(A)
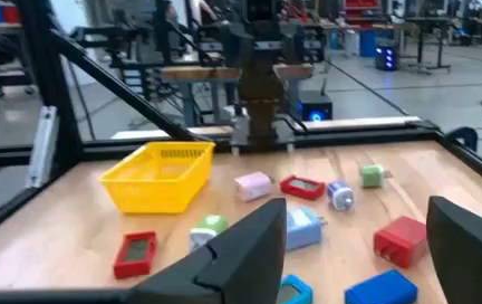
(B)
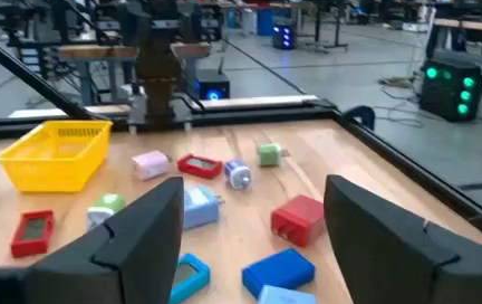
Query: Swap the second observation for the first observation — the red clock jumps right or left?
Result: right
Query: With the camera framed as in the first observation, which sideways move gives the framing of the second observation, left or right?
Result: right
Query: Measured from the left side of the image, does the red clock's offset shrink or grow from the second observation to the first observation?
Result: grow
